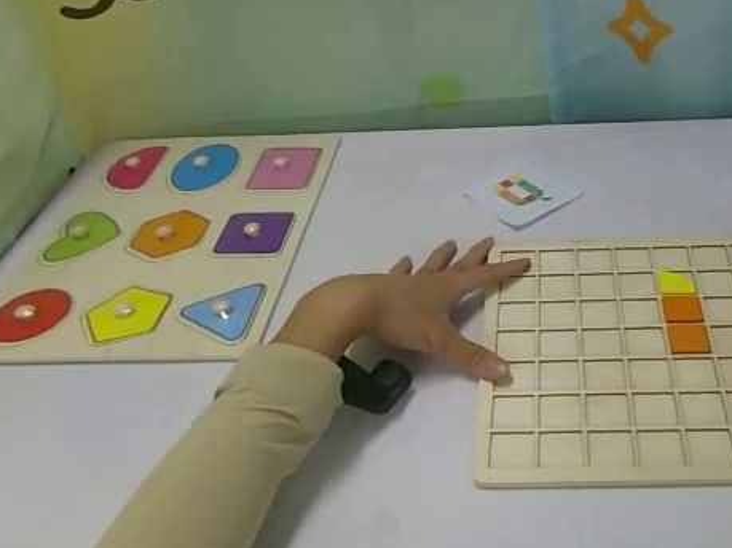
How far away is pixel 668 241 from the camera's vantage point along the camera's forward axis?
1.905 ft

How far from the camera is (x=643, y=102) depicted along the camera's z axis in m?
0.725

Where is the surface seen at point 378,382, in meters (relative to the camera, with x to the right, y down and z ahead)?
(0.010, 0.074, 0.507)

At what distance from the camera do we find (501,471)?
474mm

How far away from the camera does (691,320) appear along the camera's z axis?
0.519 metres

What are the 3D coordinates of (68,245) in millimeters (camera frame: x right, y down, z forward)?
(-237, -30, 704)

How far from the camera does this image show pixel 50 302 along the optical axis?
64.8 centimetres

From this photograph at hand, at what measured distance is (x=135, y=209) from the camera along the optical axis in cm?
72.5

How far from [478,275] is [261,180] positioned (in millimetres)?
246

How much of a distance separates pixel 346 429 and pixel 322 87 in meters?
0.412

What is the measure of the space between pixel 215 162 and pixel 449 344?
13.68 inches

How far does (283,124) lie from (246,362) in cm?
41.8

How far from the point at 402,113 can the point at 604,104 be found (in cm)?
20.4

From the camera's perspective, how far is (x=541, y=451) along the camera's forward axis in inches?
18.76

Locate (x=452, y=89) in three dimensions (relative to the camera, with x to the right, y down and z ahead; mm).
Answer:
(85, -205, 769)

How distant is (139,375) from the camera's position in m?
0.586

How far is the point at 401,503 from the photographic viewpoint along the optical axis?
0.473 m
